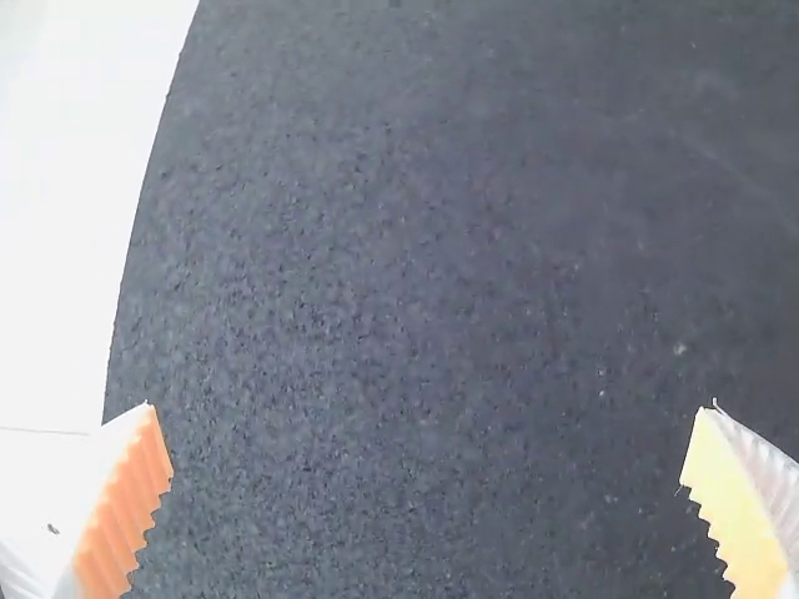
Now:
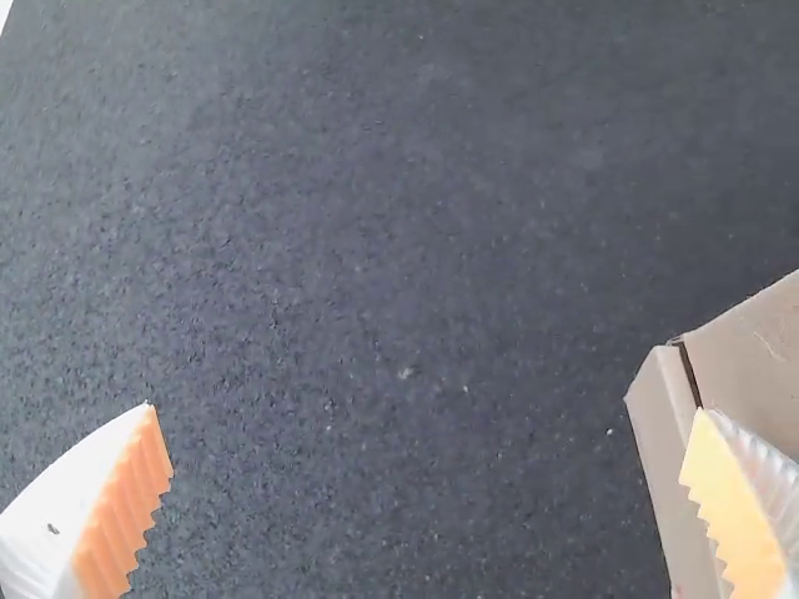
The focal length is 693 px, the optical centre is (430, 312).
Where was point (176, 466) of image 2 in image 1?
[426, 416]
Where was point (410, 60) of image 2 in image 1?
[685, 63]
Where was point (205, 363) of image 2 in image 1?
[473, 316]
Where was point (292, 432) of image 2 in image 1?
[563, 394]
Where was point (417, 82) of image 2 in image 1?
[693, 85]
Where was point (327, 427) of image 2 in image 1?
[600, 392]
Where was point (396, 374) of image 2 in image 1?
[671, 350]
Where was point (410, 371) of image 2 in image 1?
[684, 348]
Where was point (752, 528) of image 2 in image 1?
on the gripper
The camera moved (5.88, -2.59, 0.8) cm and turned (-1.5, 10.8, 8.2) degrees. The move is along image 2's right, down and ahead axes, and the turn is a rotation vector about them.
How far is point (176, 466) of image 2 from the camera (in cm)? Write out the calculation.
Same point in image 1: (426, 416)
Lens distortion: too large to triangulate
Depth ≈ 26.5 cm
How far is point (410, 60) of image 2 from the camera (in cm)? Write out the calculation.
Same point in image 1: (685, 63)
Lens distortion: too large to triangulate
Depth ≈ 30.5 cm
